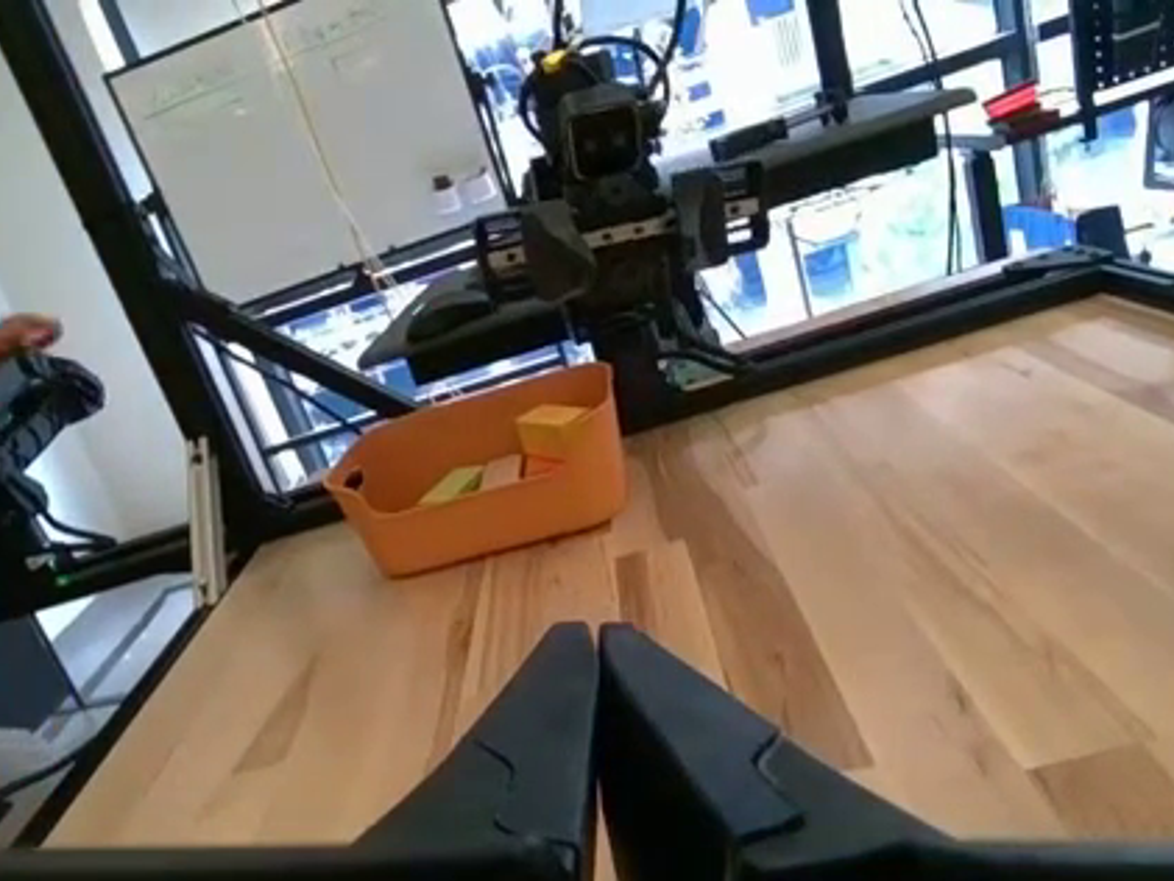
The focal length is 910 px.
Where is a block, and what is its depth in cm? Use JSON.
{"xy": [545, 422], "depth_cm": 63.9}
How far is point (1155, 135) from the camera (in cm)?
271.6
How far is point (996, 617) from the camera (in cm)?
38.7
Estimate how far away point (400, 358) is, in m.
1.144
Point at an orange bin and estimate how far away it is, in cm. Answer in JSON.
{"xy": [458, 433], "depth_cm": 71.1}
